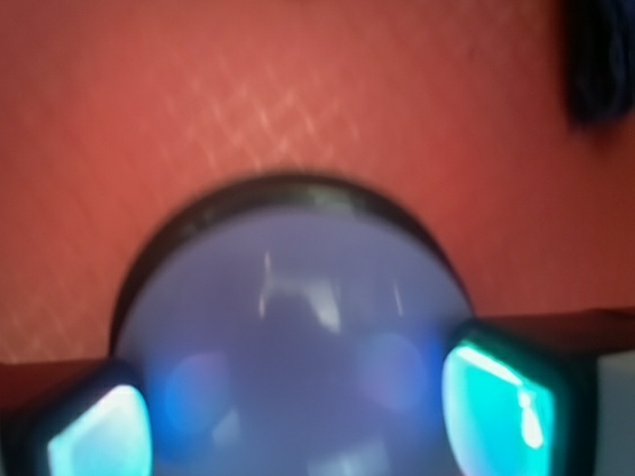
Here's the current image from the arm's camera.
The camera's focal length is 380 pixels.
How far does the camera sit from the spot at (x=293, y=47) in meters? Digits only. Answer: 0.090
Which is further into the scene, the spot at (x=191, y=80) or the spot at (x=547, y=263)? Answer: spot at (x=547, y=263)
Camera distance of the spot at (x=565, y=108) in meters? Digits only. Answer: 0.104
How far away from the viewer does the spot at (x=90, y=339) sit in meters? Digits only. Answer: 0.086
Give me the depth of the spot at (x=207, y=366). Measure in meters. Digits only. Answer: 0.075
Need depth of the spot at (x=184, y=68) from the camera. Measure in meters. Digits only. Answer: 0.085
